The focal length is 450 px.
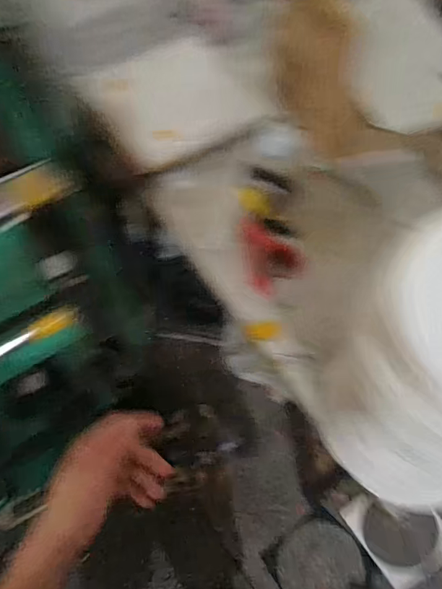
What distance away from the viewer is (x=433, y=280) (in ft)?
1.954

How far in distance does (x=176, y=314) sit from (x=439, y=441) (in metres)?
0.955

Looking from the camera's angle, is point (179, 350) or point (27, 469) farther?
point (179, 350)

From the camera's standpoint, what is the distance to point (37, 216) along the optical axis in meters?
1.135

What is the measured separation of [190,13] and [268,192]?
1362 millimetres

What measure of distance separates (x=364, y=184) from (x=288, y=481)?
35.84 inches

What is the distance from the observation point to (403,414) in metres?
0.631

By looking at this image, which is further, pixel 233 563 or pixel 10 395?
pixel 233 563

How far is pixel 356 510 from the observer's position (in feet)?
4.530

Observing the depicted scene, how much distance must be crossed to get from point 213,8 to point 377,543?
2.151 m

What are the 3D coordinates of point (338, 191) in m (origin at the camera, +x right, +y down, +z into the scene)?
(0.266, -0.229, 1.074)

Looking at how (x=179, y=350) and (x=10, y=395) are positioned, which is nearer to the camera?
(x=10, y=395)

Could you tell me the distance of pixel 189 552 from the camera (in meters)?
1.306

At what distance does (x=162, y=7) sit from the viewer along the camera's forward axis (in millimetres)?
1993

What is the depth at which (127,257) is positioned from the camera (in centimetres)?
135.0

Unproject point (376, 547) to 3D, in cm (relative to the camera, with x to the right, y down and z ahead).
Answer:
(48.0, 78.4, 134.4)

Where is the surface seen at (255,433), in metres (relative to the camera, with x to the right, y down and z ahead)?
(0.111, 0.455, 1.434)

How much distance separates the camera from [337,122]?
99.7 cm

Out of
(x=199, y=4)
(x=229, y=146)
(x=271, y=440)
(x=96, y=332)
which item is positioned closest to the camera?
(x=229, y=146)

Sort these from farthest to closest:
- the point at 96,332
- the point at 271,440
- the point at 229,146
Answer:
the point at 271,440 > the point at 96,332 > the point at 229,146

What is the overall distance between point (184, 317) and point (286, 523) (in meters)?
0.720

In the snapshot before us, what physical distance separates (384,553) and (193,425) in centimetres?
70.6

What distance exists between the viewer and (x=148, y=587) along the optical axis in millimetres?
1251
